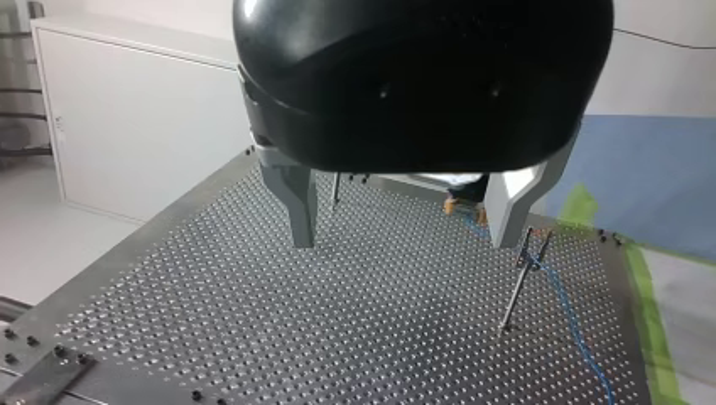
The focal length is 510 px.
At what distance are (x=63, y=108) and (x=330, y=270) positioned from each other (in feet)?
5.058

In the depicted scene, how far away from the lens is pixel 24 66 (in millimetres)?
2046

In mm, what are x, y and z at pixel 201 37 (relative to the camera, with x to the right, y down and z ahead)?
(-566, -632, 1799)

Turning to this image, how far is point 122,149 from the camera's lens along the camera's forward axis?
6.138 feet

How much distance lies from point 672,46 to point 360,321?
4.196 ft

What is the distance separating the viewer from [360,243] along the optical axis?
34.91 inches

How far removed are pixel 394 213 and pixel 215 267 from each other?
37.0 centimetres

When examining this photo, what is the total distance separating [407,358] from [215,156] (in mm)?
1318

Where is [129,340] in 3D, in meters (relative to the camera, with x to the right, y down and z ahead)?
(-0.285, 0.147, 0.625)

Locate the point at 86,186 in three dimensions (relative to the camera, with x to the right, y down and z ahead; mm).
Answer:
(-1075, -125, 2001)

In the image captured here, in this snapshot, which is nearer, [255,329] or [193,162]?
[255,329]

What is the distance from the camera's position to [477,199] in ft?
2.570

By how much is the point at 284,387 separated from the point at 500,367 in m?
0.284

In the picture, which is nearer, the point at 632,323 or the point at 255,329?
the point at 255,329

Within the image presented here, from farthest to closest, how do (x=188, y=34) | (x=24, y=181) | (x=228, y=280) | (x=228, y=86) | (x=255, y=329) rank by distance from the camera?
1. (x=24, y=181)
2. (x=188, y=34)
3. (x=228, y=86)
4. (x=228, y=280)
5. (x=255, y=329)

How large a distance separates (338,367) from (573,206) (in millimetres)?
681

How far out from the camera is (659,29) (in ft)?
4.645

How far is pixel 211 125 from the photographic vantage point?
1.723 metres

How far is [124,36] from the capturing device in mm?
1694

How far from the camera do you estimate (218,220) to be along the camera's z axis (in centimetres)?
88.4

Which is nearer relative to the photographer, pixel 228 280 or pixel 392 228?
pixel 228 280

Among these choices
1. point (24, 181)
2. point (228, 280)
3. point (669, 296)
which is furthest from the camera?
point (24, 181)

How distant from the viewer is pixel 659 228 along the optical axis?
3.882 ft
